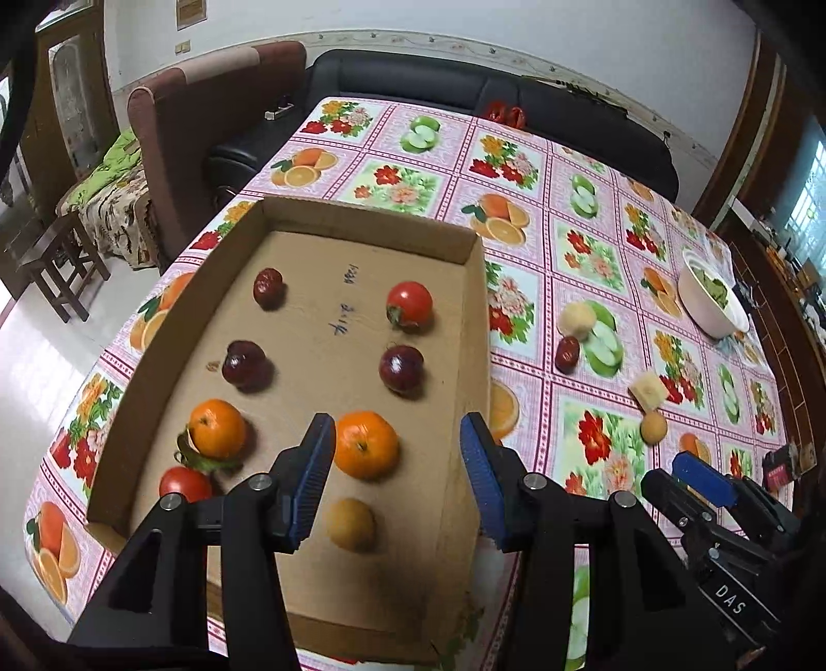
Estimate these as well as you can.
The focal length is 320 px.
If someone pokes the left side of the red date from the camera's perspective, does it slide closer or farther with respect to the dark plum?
closer
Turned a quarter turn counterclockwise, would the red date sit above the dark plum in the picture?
no
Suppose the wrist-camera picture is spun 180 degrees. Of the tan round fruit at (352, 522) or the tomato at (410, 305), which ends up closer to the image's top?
the tan round fruit
